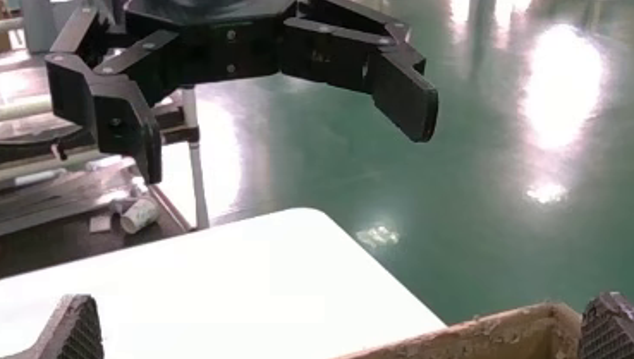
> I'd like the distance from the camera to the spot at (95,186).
2.107 m
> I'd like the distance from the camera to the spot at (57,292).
1.116 m
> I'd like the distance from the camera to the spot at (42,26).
1.810 m
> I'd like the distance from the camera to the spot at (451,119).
3.951 m
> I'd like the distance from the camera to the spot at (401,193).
3.253 m
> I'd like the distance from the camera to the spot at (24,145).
1.369 m
